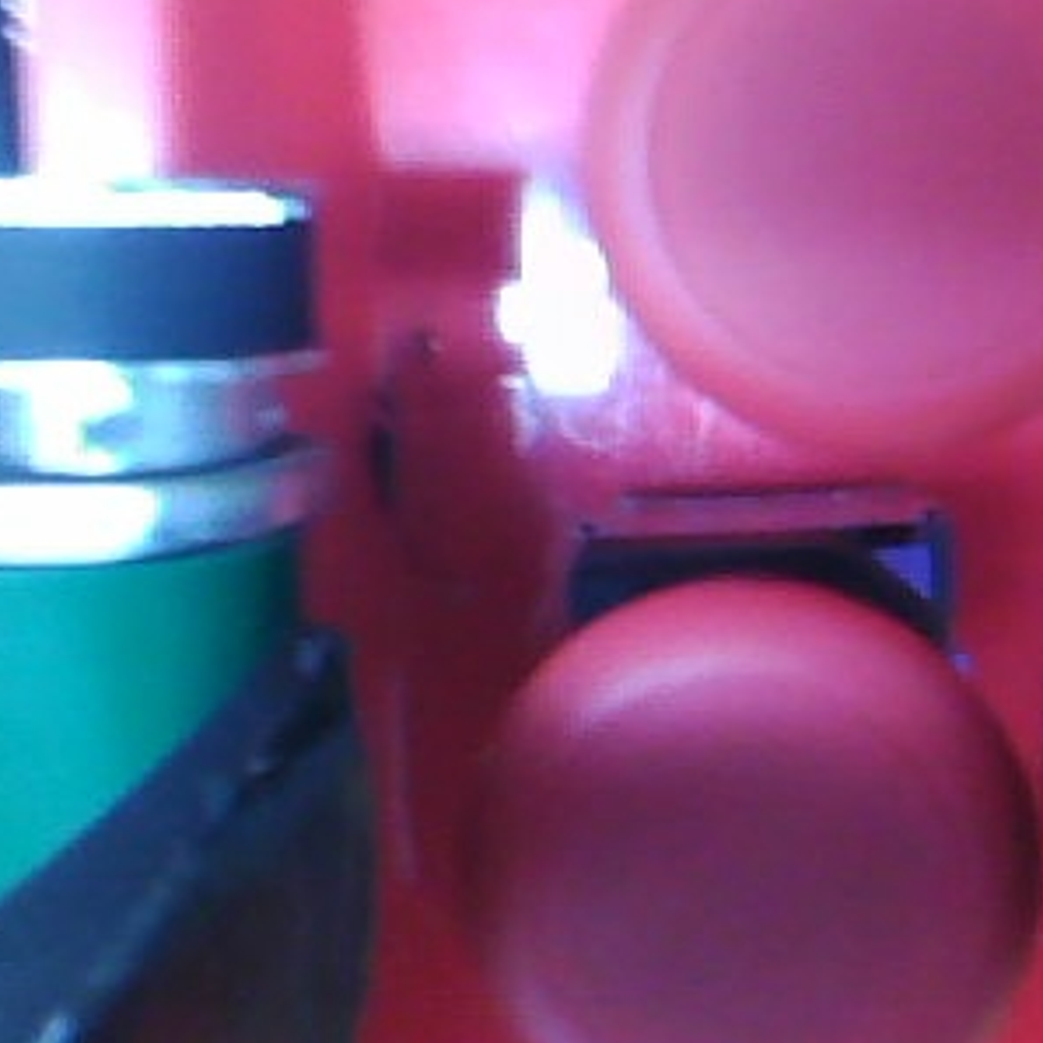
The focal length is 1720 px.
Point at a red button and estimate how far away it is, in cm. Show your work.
Position in the image: (754, 897)
Edges: (477, 862), (1037, 862)
Apparent size = 1037 - 477 = 560 px
Real size ≈ 3.6 cm
Distance = focal length * real size / apparent size = 1720 * 3.6 / 560 = 11.1 cm
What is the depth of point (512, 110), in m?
0.184
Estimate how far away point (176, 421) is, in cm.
11.8
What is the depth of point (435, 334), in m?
0.186
